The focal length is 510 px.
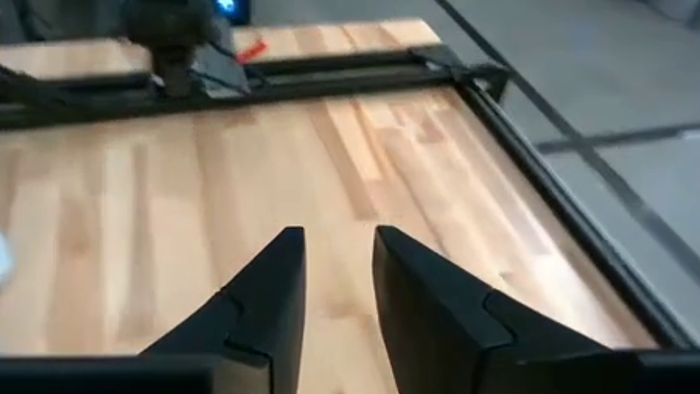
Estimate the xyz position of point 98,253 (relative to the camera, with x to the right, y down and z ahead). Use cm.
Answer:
(-22.7, 5.1, 44.1)

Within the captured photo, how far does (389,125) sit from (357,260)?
8.35 inches

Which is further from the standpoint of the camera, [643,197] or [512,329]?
[643,197]

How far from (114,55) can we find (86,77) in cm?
8.1

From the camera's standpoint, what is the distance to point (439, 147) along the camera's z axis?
608 mm

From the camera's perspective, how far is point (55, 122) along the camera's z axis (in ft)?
1.773

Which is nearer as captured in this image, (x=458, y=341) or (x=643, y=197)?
(x=458, y=341)

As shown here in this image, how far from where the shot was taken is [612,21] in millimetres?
2916

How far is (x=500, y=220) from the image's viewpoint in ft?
1.762

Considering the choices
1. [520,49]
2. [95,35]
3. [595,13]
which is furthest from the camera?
[595,13]

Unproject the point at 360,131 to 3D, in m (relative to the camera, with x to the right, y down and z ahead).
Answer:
(0.011, -0.079, 0.608)

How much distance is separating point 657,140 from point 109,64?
217.6cm

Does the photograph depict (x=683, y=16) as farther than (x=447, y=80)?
Yes

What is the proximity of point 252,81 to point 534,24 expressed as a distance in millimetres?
2563

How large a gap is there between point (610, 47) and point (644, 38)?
28.7 centimetres

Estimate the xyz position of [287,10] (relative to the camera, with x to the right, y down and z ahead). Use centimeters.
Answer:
(-33.4, -98.6, 260.3)

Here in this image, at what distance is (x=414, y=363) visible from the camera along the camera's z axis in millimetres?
85

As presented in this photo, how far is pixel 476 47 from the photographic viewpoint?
100.06 inches

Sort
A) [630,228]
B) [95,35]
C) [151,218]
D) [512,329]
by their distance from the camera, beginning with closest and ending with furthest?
[512,329], [151,218], [630,228], [95,35]

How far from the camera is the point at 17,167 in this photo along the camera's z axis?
1.622ft

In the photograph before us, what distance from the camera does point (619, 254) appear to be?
50.9 cm

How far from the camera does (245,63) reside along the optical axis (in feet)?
2.111

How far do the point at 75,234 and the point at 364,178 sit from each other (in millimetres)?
294
